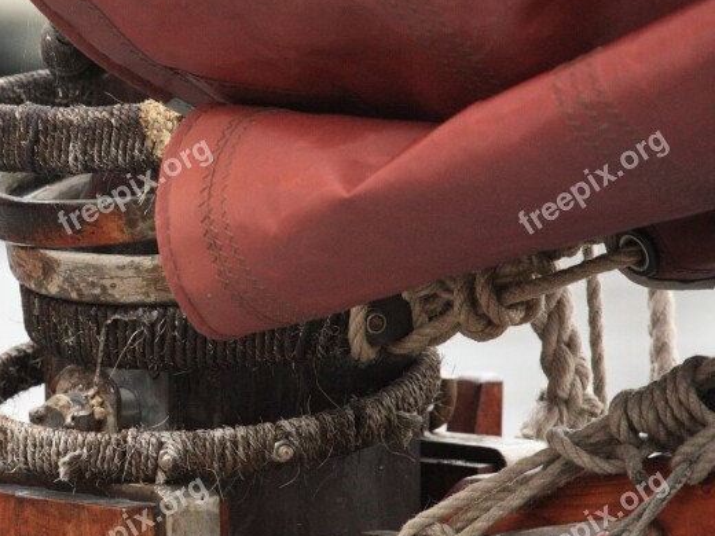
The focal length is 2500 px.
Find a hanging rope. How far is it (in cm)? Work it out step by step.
Location: (596, 331)
Endpoints: (589, 245), (601, 404)
Apparent size = √((601 − 589)² + (404 − 245)²) = 159 px
Real size ≈ 10.3 cm
Distance = focal length × real size ÷ apparent size = 2500 × 10.3 ÷ 159 = 161.9 cm
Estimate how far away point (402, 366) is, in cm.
140.7
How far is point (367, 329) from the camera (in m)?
1.296
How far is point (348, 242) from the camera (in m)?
1.054
